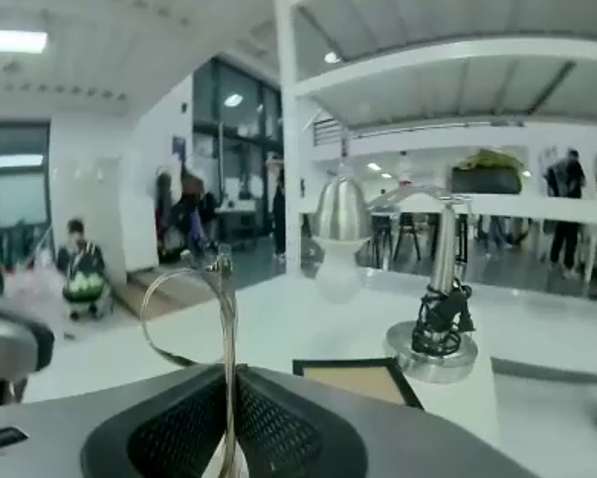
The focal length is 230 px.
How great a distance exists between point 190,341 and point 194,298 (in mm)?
1823

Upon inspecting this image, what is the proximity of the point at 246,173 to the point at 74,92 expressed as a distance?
3.323 meters

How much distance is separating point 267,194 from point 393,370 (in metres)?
4.640

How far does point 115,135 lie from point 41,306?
260.1 cm

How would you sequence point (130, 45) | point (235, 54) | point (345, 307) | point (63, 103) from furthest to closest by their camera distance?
point (235, 54)
point (63, 103)
point (130, 45)
point (345, 307)

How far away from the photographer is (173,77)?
2.100 meters

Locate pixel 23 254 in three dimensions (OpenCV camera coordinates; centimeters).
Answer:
(-361.2, 17.3, 169.8)

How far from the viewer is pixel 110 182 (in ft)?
7.508

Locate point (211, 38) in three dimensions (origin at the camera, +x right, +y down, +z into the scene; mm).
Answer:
(-691, -1907, 1679)

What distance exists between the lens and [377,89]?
77.4 cm

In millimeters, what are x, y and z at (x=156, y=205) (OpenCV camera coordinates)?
(-2103, -535, 3005)

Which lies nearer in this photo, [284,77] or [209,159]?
[284,77]

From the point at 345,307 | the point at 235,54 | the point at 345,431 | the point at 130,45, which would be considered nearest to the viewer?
the point at 345,431

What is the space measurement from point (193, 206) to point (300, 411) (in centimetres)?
370.6

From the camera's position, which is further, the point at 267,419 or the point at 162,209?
the point at 162,209

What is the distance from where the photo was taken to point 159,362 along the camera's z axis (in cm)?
29.1

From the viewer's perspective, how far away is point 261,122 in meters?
4.803

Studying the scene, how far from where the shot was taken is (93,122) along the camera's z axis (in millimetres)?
2257

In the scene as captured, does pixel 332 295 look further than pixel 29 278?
No

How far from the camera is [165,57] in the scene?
189.7 centimetres

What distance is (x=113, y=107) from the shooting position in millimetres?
2394

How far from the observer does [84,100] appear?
80.09 inches

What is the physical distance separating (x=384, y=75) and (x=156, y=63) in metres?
2.770
